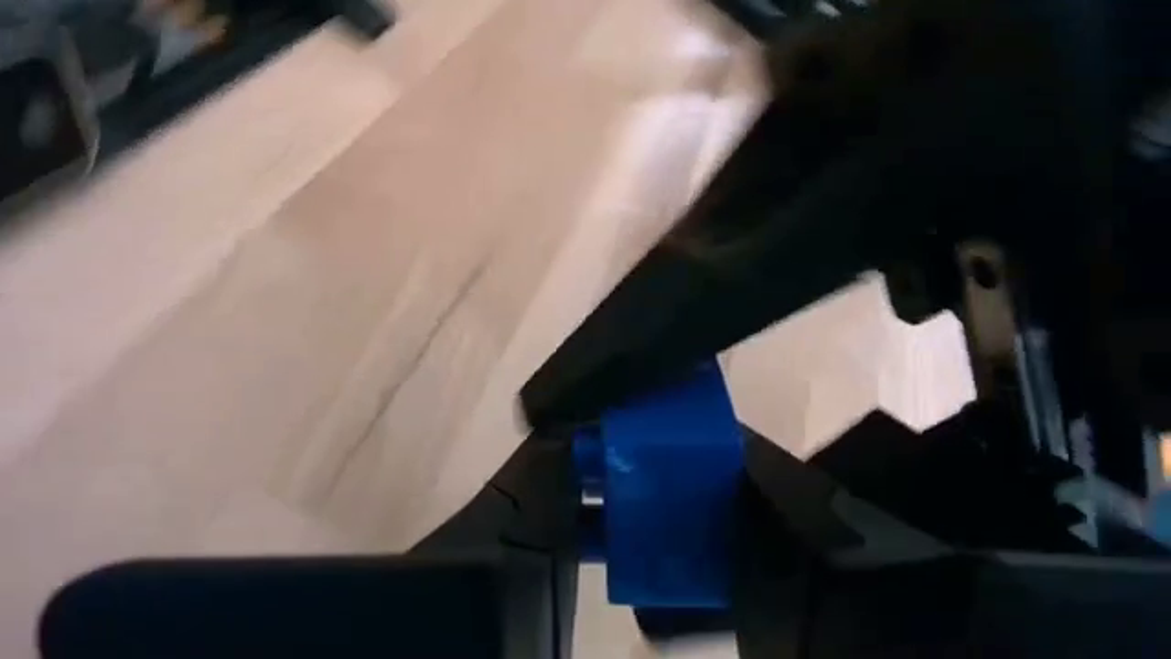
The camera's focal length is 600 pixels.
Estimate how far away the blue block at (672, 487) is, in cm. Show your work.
Physical size ≈ 3.2 cm
Edges: (672, 387), (672, 608)
Apparent size = 608 - 387 = 221 px
Distance from the camera = focal length × physical size / apparent size = 600 × 3.2 / 221 = 8.7 cm
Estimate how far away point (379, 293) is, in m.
0.21
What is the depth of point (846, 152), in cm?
8.6
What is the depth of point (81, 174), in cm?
16.9
